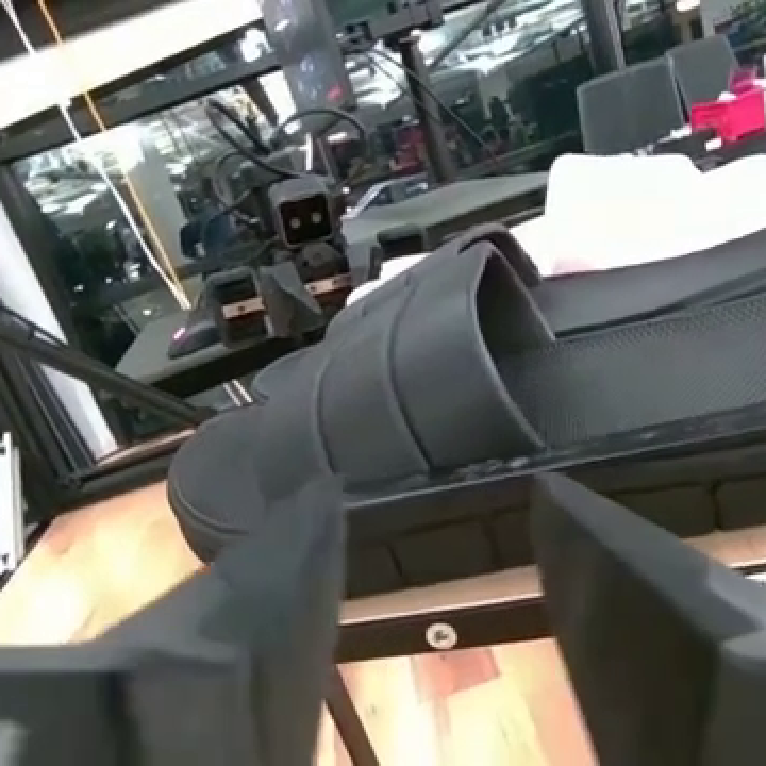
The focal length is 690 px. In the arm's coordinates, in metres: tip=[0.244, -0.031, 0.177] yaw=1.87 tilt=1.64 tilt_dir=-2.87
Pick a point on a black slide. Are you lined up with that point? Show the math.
Black slide: pixel (592, 301)
Where the gripper would land if it went straight down: (490, 638)
Error right in the picture ≈ 0.069 m
Error up in the picture ≈ 0.170 m
Picture right, in the arm's axes = (cos(yaw), sin(yaw)) = (cos(1.87), sin(1.87)) = (-0.295, 0.956)
Picture up, in the arm's axes = (-sin(yaw), cos(yaw)) = (-0.956, -0.295)
Move = error right × picture right + error up × picture up = 0.069 × (-0.295, 0.956) + 0.170 × (-0.956, -0.295) = (-0.183, 0.016) m
New position = tip + move = (0.244, -0.031) + (-0.183, 0.016) = (0.061, -0.015) m
Length of the move = √((-0.183)² + 0.016²) = 0.184 m
Lined up (within 0.02 m)? 0.184 ≥ 0.02, so no
